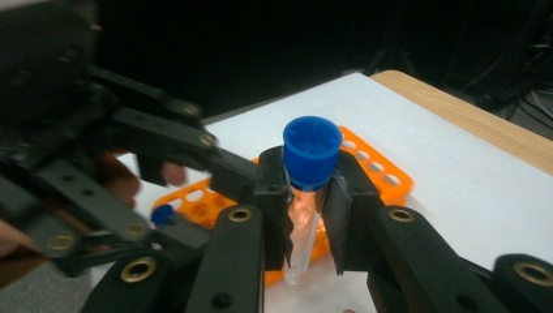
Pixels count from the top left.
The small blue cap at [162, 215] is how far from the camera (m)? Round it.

About 0.19 m.

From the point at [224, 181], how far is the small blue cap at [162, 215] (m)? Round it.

About 0.08 m.

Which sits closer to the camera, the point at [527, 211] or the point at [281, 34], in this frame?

The point at [527, 211].

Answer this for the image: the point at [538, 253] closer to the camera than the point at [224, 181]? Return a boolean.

False

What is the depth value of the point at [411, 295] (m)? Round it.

About 0.05 m.

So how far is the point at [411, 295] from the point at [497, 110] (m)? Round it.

About 1.78 m.

